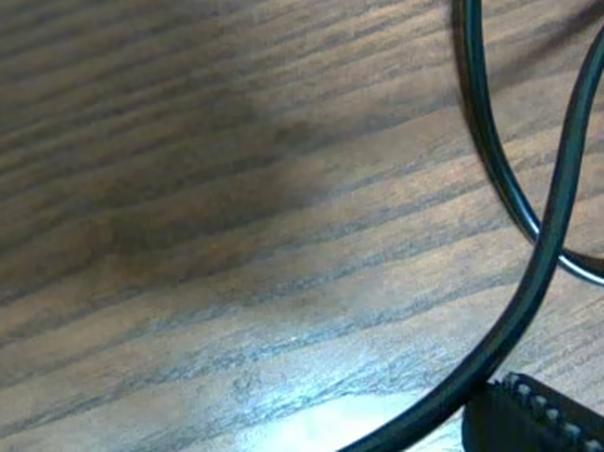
From the camera, how far is point (x=143, y=301)?
Answer:
About 14.2 cm
How far does point (x=88, y=97) lie from the point of view of this shot?
Answer:
About 13.7 cm
How far is point (x=444, y=70) from me, looking through this camera?
Answer:
About 15.8 cm
How far off is point (x=342, y=88) from whoever took this picture?
Answer:
About 15.2 cm
